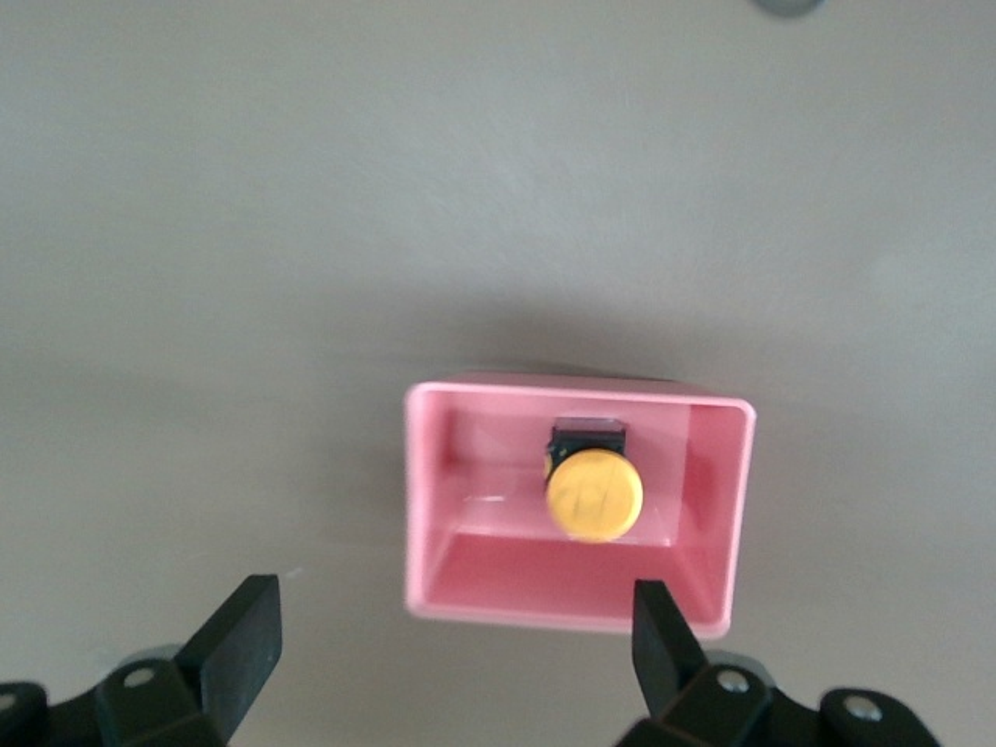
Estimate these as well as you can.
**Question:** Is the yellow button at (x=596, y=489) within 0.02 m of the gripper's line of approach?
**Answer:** nope

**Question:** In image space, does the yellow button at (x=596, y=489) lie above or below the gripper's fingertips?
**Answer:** above

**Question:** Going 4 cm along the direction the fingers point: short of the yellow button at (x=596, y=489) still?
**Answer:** yep

